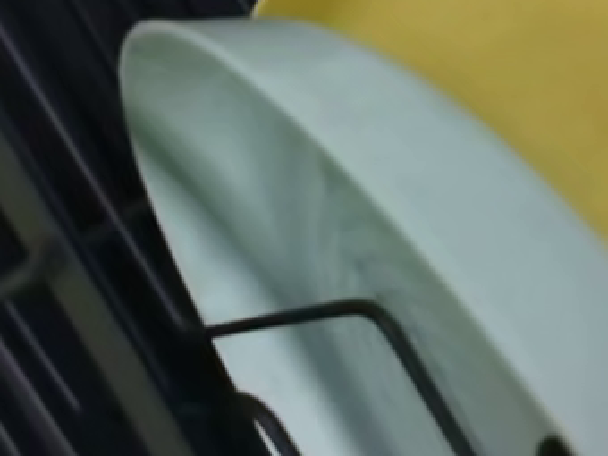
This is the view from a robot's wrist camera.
From the viewpoint of this photo, the surface at x=226, y=6 is 28.7 centimeters away.
From where the picture was taken, the surface at x=16, y=304 is about 24.5 centimeters away.
The range from the camera to the surface at x=72, y=408 is 24.7 centimeters.
The depth of the surface at x=38, y=410 is 24.4 centimeters.
The surface at x=226, y=6 and the surface at x=68, y=16 sit about 4.3 centimeters from each other.
The straight-line distance between the surface at x=63, y=84 and the surface at x=72, y=408 is 7.5 centimeters.
Relative to the camera, the surface at x=34, y=131 sits at a depth of 25.3 centimeters.
The photo places the surface at x=68, y=16 at a depth of 26.5 centimeters.
